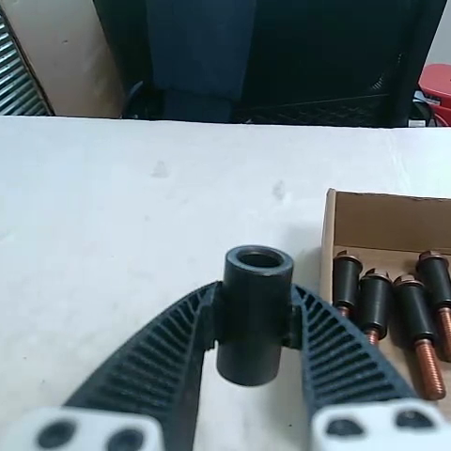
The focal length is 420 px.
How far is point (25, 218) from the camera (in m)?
0.336
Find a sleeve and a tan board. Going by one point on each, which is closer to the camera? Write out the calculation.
Sleeve: at (256, 330), depth ≈ 12.6 cm
Tan board: at (60, 57), depth ≈ 121.9 cm
Depths: 12.6 < 121.9
Closer to the camera: sleeve
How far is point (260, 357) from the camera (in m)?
0.129
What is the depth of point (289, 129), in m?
0.444
